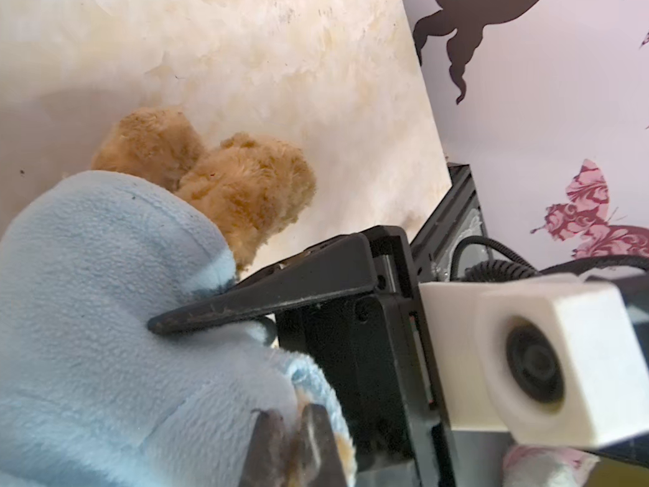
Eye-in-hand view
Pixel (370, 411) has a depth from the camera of 0.164 m.
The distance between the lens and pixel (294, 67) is 0.392 m.
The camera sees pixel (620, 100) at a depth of 0.571 m.
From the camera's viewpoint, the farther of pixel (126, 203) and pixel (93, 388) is pixel (126, 203).
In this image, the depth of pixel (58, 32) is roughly 0.227 m.
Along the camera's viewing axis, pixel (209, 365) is 0.125 m out.
